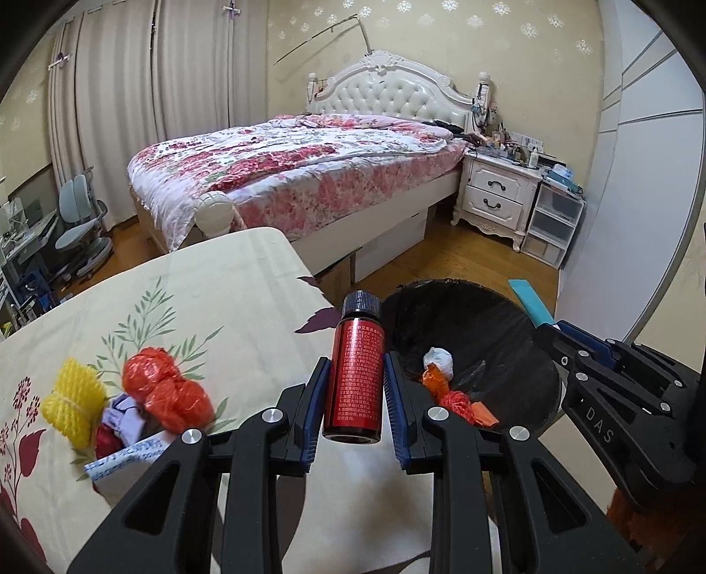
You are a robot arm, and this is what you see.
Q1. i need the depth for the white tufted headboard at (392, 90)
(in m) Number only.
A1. 1.823

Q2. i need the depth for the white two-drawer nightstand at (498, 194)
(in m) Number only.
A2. 1.496

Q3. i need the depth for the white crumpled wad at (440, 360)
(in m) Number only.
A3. 0.395

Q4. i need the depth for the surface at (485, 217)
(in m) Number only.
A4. 1.634

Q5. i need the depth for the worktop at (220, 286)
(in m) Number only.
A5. 0.276

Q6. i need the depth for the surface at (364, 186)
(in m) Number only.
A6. 0.922

